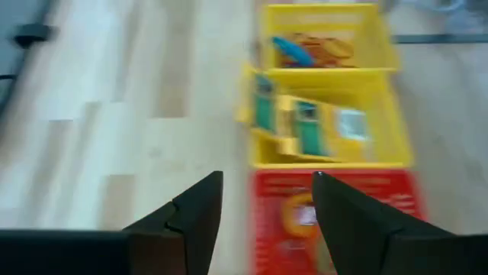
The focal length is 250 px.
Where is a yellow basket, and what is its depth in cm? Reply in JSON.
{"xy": [348, 22], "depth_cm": 34.2}
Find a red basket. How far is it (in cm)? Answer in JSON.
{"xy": [280, 258], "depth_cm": 24.3}
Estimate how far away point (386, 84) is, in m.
0.274
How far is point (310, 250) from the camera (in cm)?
23.3
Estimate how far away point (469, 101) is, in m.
0.330
